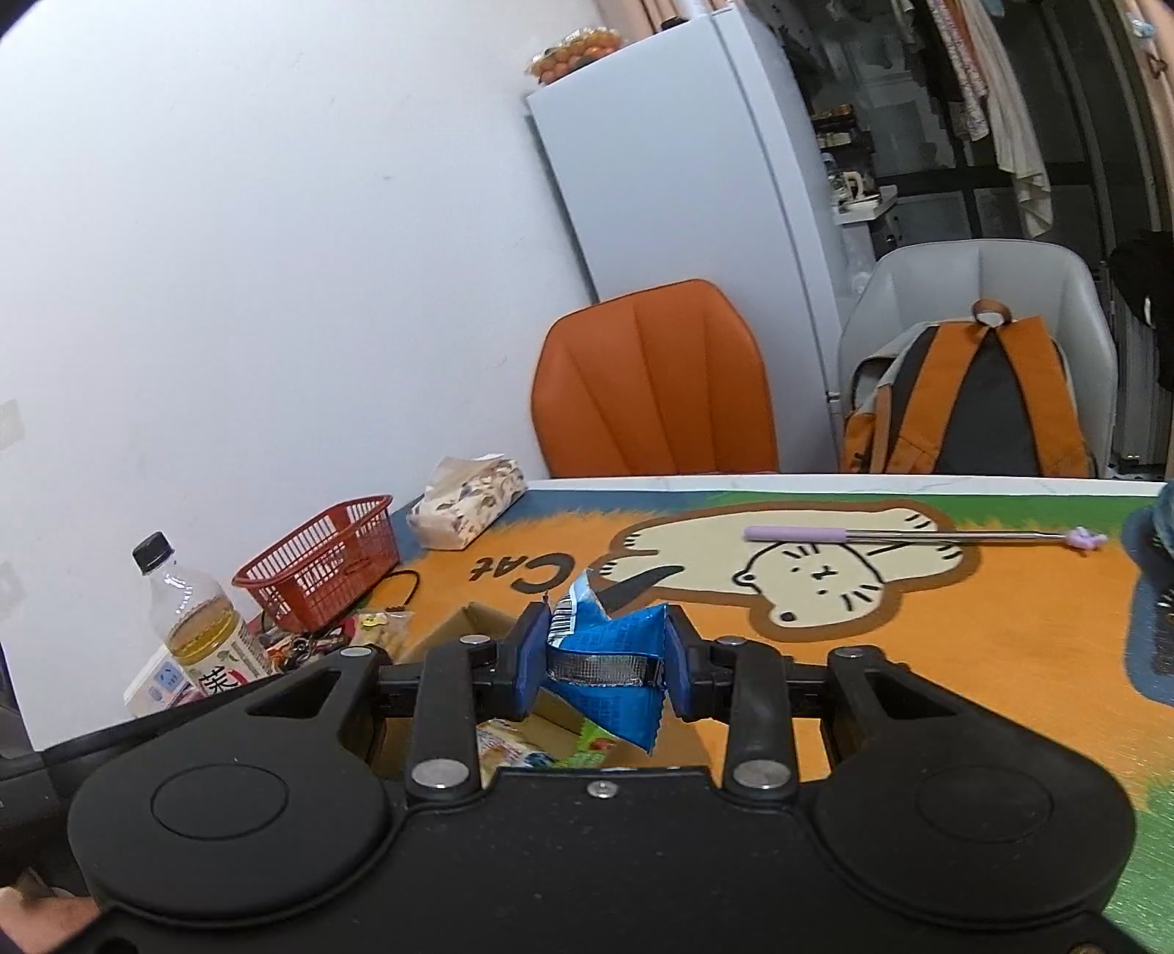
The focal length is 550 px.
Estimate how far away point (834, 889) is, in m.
0.037
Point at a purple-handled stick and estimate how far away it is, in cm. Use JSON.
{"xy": [909, 537], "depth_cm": 38.9}
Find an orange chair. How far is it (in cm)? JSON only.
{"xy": [654, 382], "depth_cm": 111.6}
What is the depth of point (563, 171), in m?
1.089
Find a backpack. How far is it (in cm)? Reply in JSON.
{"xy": [975, 396], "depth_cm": 59.8}
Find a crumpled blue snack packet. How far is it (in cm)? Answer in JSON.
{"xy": [609, 652], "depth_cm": 12.6}
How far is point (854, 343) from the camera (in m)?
0.806
